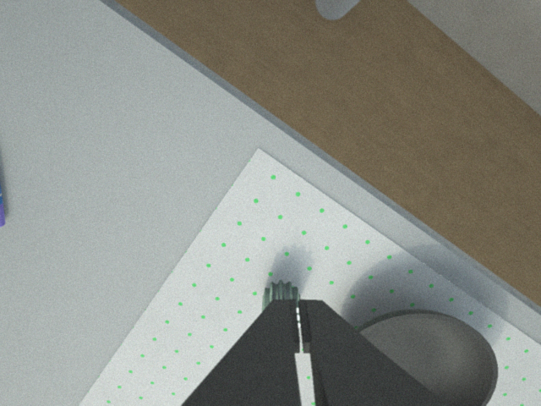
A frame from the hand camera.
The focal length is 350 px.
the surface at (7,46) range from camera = 18.2 centimetres
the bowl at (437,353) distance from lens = 23.6 centimetres
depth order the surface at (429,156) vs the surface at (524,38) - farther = the surface at (429,156)
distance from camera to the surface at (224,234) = 21.4 centimetres
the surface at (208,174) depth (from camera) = 20.3 centimetres
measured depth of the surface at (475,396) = 22.7 centimetres
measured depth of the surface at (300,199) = 20.6 centimetres
